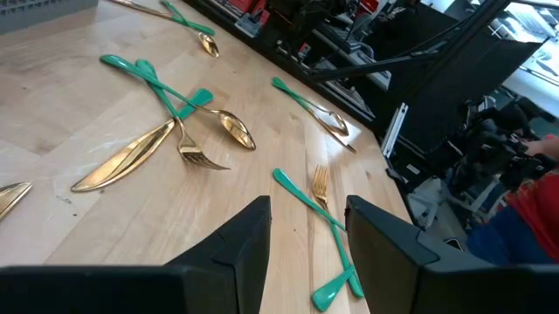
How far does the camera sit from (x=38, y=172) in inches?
7.44

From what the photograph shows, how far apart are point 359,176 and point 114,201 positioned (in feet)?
1.26

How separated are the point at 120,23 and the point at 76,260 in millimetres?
345

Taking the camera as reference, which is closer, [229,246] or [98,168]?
[229,246]

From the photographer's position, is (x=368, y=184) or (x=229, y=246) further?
(x=368, y=184)

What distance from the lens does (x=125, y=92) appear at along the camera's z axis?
29.4cm

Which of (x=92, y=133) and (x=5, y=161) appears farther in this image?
(x=92, y=133)

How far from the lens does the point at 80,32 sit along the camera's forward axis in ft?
1.04

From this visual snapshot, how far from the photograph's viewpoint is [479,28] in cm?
61.7

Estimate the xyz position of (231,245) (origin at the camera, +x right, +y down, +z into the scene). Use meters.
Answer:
(-0.012, 0.020, 0.066)

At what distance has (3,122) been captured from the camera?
19.8 centimetres

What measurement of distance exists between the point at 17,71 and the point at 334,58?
0.76m

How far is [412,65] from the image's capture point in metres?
0.67

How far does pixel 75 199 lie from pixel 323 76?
1.897 feet

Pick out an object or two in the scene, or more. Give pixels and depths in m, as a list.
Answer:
- teal-handled fork (319, 188): 0.380 m

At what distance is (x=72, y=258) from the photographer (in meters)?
0.17

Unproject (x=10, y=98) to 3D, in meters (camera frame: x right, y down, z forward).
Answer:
(-0.208, -0.047, 0.214)

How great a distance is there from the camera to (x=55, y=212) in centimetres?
17.8
